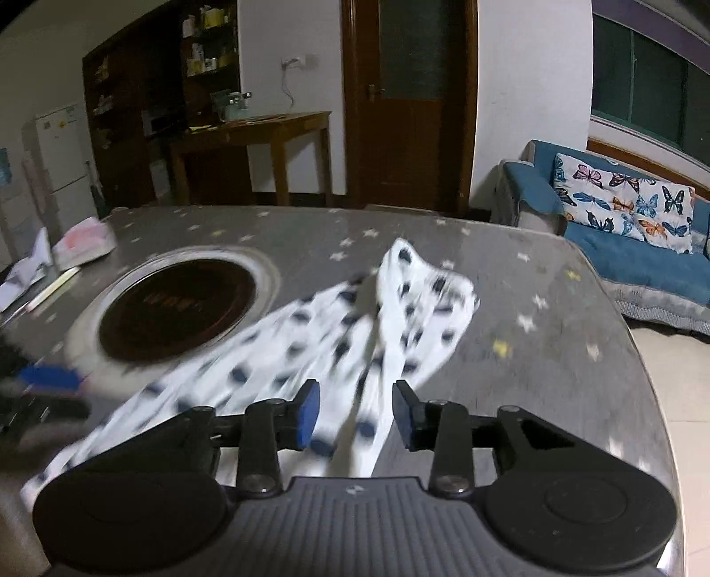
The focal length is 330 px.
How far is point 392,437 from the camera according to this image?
0.235 metres

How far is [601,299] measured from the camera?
0.371m

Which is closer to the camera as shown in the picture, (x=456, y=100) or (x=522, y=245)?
(x=522, y=245)

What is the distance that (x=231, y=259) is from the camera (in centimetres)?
48.1

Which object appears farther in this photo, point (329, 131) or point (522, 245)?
point (329, 131)

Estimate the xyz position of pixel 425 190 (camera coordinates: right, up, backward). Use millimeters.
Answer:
(529, 878, -2322)

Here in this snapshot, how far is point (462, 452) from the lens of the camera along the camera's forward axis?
68 millimetres

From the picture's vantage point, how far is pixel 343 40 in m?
1.631

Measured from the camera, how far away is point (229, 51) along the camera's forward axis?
1910 millimetres

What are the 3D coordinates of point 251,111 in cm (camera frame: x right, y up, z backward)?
(-76.8, 145.0, -204.4)

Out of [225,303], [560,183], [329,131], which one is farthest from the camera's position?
[329,131]

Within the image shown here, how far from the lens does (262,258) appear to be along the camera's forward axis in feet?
1.553

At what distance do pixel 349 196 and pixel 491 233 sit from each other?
195.4 cm

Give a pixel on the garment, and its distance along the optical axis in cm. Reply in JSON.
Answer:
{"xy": [337, 337], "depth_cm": 31.2}

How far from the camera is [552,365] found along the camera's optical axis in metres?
0.285

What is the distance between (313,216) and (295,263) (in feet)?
0.575

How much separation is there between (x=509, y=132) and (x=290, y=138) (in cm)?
133.9

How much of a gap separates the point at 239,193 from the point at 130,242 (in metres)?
2.190
